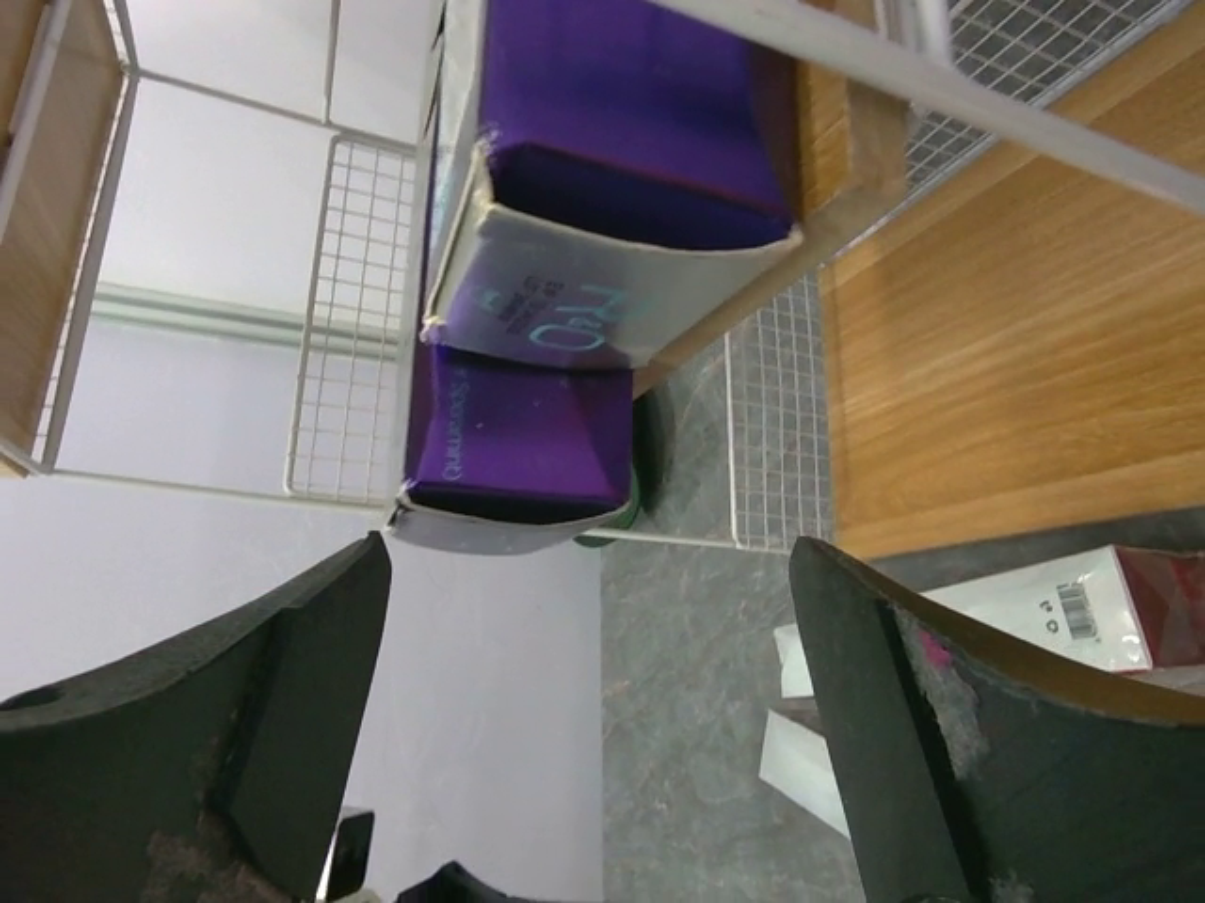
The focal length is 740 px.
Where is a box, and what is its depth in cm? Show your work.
Location: (516, 461)
Endpoints: (405, 444), (629, 472)
Apparent span = √((629 - 405)² + (472 - 444)²) = 226 px
True span ≈ 3.7 cm
Distance = focal length × true span / apparent span = 740 × 3.7 / 226 = 12.1 cm
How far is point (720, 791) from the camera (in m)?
0.544
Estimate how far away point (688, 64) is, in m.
0.082
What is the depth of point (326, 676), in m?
0.114
